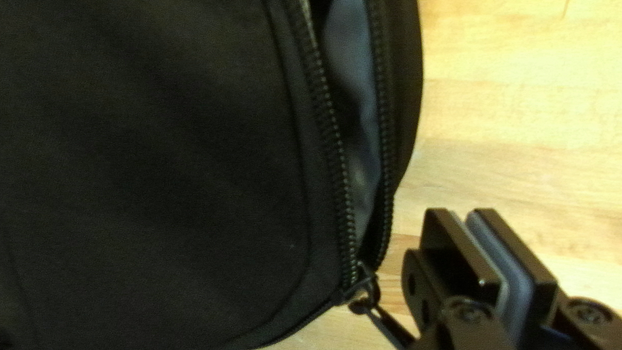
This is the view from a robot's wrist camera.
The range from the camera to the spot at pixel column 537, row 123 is 25.1 cm.
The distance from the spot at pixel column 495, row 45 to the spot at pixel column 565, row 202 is 8.3 cm.
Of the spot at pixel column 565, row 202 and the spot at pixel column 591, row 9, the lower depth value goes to the spot at pixel column 591, row 9.
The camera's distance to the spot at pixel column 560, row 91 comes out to 24.4 cm.
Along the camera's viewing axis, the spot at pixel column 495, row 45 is 23.9 cm out.
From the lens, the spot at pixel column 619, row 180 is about 25.7 cm away.
